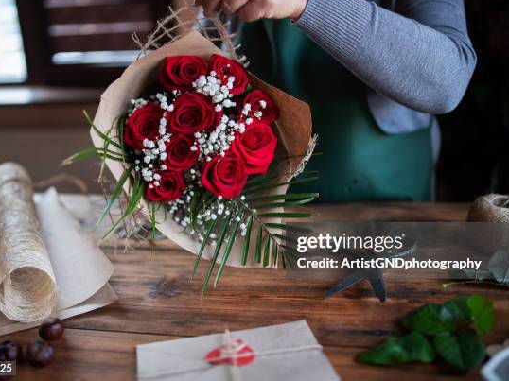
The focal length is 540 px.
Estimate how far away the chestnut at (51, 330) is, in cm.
78.6
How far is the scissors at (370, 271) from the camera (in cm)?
85.4
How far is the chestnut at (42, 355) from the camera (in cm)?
72.8
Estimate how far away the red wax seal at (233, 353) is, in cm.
69.9
